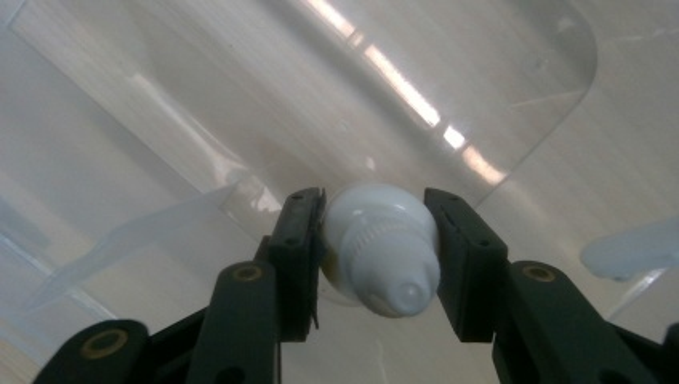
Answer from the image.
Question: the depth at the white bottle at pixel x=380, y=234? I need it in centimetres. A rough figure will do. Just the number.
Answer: 8

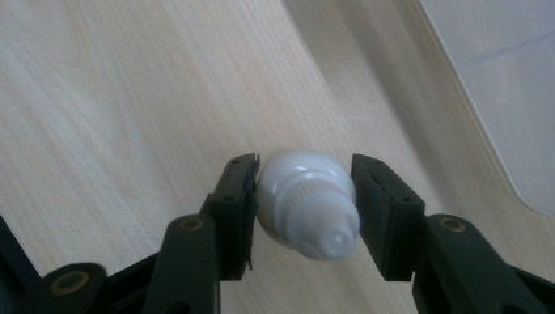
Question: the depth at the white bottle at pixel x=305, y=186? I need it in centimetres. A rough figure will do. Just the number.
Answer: 8

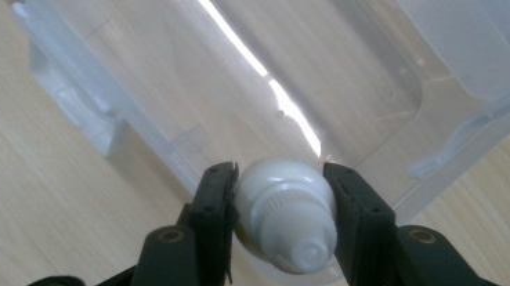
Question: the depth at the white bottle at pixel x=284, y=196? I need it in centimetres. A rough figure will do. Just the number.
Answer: 8

